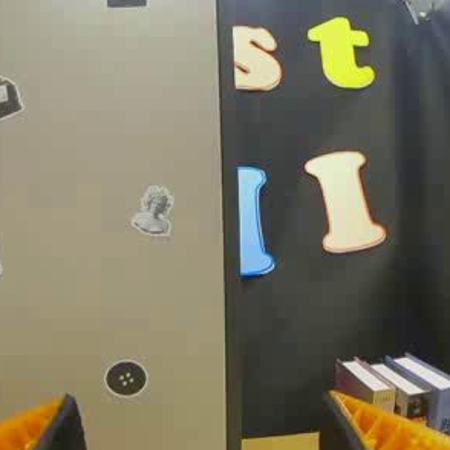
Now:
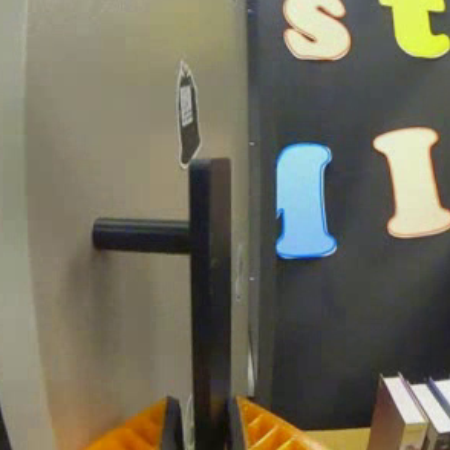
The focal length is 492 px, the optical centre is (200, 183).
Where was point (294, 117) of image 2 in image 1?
hidden
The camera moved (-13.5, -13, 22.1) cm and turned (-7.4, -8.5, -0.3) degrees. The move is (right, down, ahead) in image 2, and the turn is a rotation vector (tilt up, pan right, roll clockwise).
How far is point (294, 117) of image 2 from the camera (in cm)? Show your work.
In image 1: hidden, so can't triangulate
Estimated depth ≈ 40.0 cm
